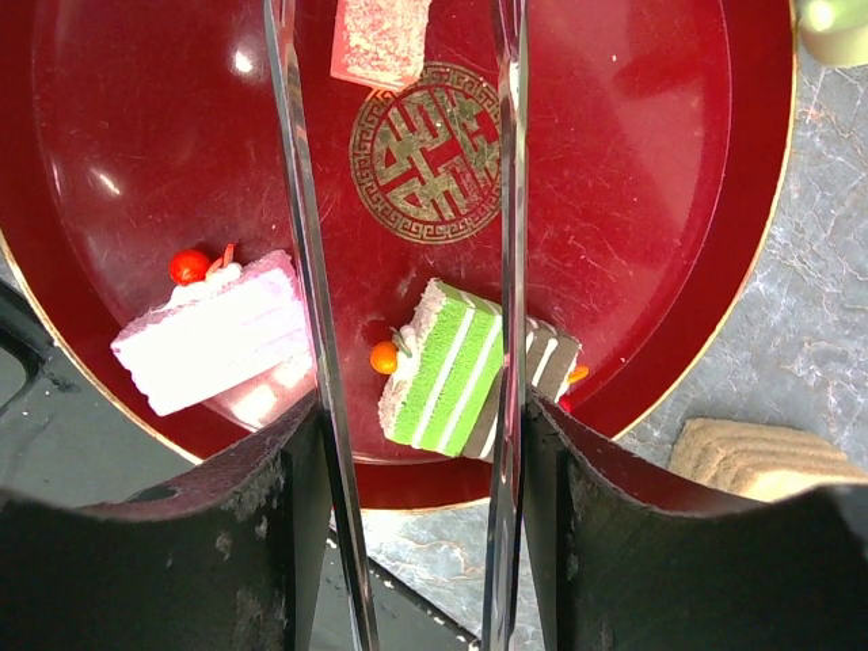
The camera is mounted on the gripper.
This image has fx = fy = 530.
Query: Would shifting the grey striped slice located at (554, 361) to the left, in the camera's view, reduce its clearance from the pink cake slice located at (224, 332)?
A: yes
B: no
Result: A
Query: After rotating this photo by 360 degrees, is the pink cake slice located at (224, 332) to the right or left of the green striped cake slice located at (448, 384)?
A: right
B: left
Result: B
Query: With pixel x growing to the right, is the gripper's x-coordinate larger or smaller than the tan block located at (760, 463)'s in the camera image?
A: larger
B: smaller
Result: B
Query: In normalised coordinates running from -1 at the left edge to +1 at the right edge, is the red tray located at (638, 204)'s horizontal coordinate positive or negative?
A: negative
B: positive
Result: B
